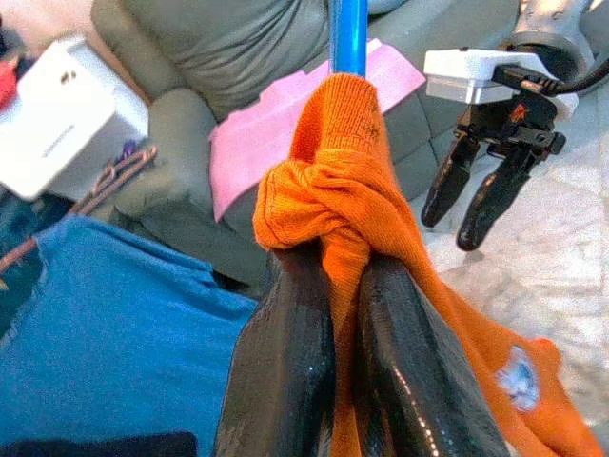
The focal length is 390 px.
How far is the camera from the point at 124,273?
0.667 m

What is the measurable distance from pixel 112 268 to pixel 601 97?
4.028 feet

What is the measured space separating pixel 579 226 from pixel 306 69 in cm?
81.7

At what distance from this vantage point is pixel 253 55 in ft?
3.833

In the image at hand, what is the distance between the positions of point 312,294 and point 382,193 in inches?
1.04

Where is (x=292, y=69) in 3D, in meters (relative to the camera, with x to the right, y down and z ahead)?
(-0.040, -0.493, 1.190)

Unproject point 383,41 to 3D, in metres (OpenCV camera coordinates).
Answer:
(0.200, -0.472, 0.966)

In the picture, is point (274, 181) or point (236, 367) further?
point (274, 181)

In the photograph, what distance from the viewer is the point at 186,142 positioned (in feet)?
3.366

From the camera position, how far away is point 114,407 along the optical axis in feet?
2.058

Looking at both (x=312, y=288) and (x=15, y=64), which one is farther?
(x=15, y=64)

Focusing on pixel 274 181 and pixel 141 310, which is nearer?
pixel 274 181

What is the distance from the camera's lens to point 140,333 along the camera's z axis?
66.7 centimetres

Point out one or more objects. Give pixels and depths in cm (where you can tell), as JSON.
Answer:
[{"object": "pink cloth", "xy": [286, 119]}, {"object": "bunched orange cloth", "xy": [318, 206], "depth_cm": 7.8}]

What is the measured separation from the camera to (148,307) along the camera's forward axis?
0.684 m

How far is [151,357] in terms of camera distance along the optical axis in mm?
672

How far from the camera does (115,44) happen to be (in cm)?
127.0

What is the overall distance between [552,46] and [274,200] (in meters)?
0.265
